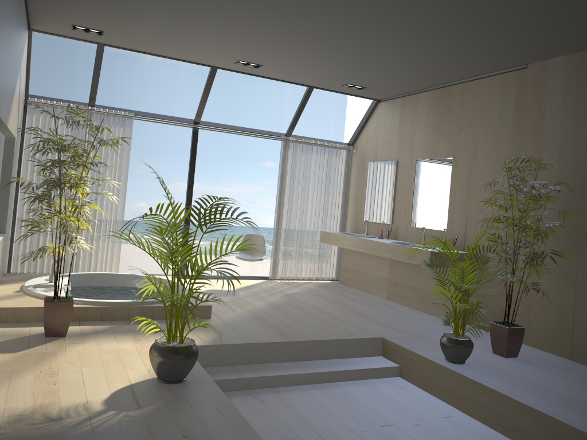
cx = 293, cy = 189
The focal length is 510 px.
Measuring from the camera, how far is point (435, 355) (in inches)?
165

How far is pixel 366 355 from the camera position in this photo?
4.57 m

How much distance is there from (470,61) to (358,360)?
3.16 metres

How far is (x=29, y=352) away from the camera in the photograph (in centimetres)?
340

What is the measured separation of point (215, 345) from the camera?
395cm

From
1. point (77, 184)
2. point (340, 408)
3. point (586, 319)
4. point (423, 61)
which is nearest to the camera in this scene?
point (340, 408)

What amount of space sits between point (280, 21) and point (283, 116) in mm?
13350

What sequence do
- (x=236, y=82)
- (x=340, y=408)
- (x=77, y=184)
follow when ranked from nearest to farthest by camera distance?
1. (x=340, y=408)
2. (x=77, y=184)
3. (x=236, y=82)

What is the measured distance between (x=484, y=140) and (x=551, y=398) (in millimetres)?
2911

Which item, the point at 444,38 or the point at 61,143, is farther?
the point at 444,38

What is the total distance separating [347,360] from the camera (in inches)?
174

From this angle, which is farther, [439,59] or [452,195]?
[452,195]

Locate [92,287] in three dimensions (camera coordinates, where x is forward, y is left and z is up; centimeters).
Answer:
(564, 223, -109)

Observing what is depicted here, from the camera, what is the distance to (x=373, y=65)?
18.5 feet

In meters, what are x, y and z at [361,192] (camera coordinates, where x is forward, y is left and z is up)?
(7.61, -1.02, -0.05)

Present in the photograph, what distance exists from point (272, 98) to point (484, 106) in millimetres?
12712

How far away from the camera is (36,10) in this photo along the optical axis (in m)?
4.80

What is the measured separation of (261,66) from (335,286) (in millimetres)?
3286

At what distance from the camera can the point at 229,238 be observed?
17.4m

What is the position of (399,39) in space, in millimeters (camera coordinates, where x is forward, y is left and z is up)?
(4723, -990, 1395)

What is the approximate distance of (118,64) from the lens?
1620 cm

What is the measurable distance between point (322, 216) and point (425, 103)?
2.27 metres

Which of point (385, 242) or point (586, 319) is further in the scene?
point (385, 242)
